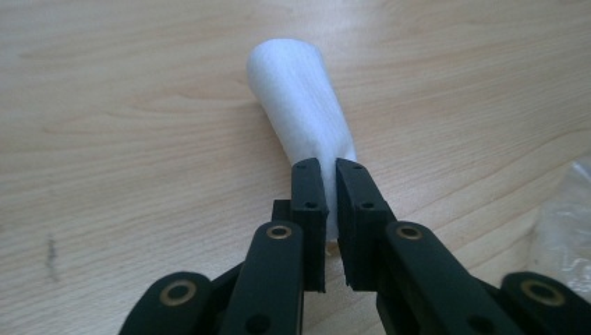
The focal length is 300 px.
<question>Let me check the distance from the white foam roll near (x=300, y=105) to the spot at (x=572, y=281).</question>
<answer>0.125 m.</answer>
<question>How far is the spot at (x=572, y=281) from me, looking through this camera?</question>
<answer>0.117 m.</answer>
<question>Which one is closer to the lens, the white foam roll near (x=300, y=105) or the spot at (x=110, y=177), in this image?</question>
<answer>The white foam roll near (x=300, y=105).</answer>
<question>The spot at (x=513, y=36) vs the spot at (x=358, y=314), which is nearer the lens?</question>
<answer>The spot at (x=358, y=314).</answer>
<question>How far does the camera sit from the spot at (x=258, y=200)?</question>
<answer>0.132 m.</answer>
